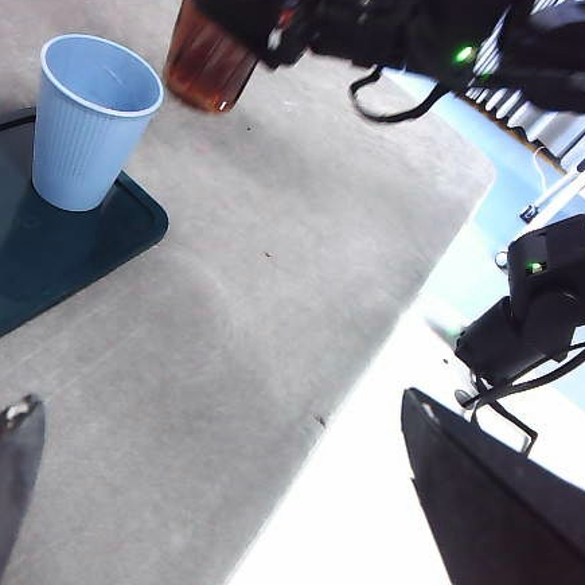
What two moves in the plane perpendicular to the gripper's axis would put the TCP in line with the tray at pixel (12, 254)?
Left by 14.6 cm, down by 7.1 cm.
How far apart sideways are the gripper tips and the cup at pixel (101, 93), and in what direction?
Left by 9.3 cm.
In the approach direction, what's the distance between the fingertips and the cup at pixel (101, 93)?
37.0 cm.
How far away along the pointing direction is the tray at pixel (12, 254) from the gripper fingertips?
29.0 cm.
